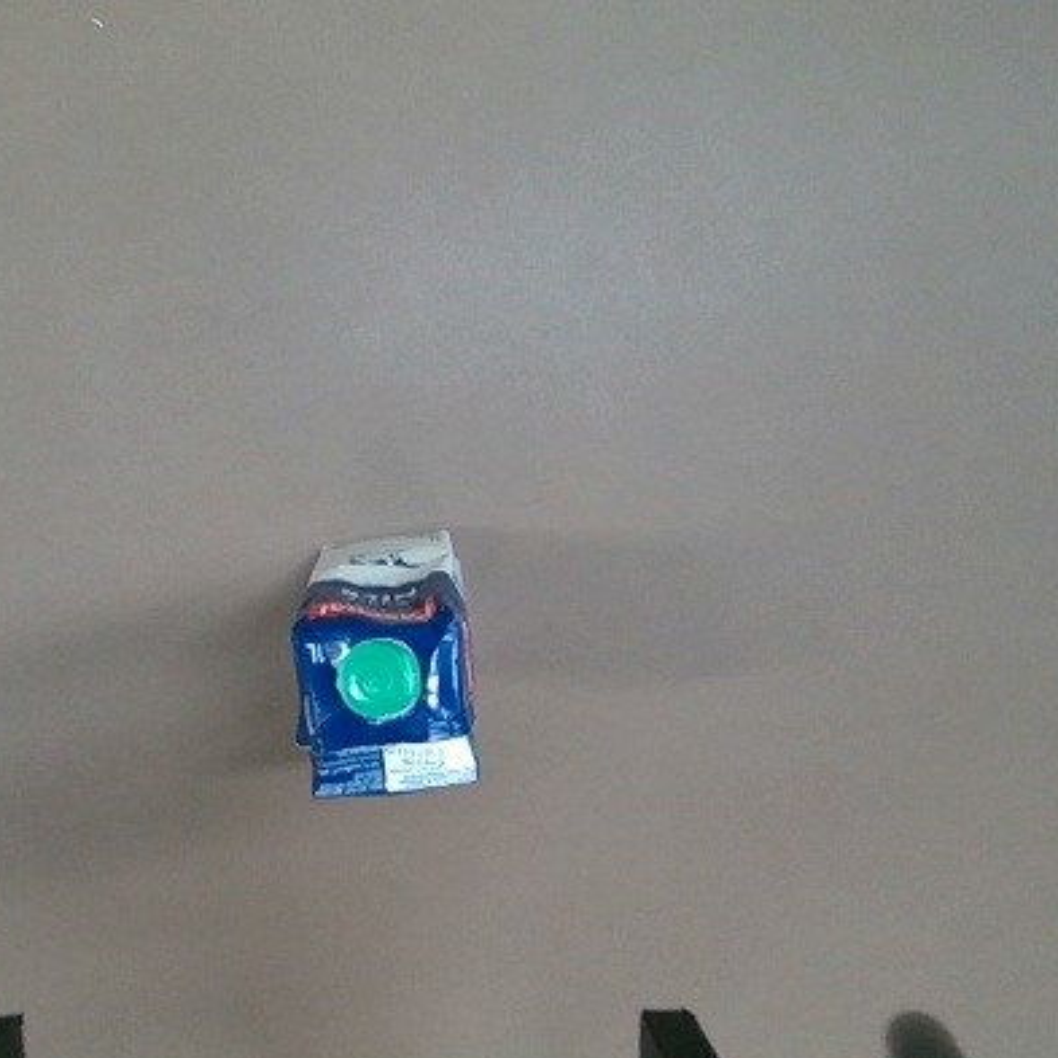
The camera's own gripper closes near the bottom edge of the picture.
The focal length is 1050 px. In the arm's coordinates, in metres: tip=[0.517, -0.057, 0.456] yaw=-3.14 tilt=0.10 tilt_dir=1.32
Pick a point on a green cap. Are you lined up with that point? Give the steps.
Green cap: at (380, 685)
Where the gripper would land: (383, 668)
Error right in the picture ≈ -0.001 m
Error up in the picture ≈ -0.007 m
Picture right, in the arm's axes = (cos(yaw), sin(yaw)) = (cos(-3.14), sin(-3.14)) = (-1.000, -0.002)
Picture up, in the arm's axes = (-sin(yaw), cos(yaw)) = (0.002, -1.000)
Move = error right · picture right + error up · picture up = -0.001 · (-1.000, -0.002) + (-0.007) · (0.002, -1.000) = (0.001, 0.007) m
Goal = tip + move = (0.517, -0.057) + (0.001, 0.007) = (0.518, -0.050) m
Distance to move = √(0.001² + 0.007²) = 0.007 m
Lined up (within 0.02 m)? 0.007 < 0.02, so yes
